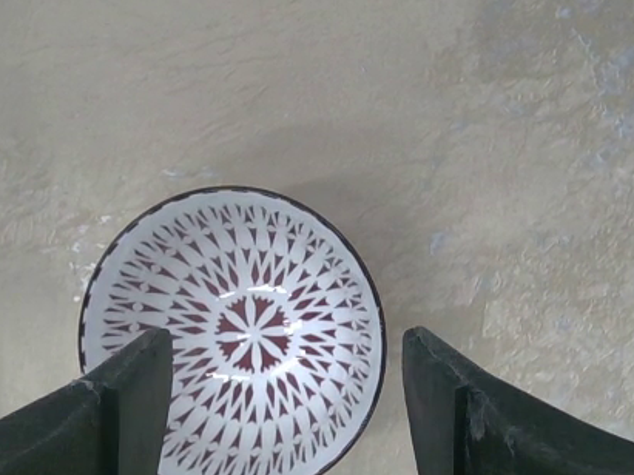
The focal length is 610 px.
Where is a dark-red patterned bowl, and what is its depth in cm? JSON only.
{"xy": [230, 344], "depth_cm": 26.7}
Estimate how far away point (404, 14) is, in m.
0.269
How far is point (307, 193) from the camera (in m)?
0.275
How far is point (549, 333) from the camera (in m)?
0.260
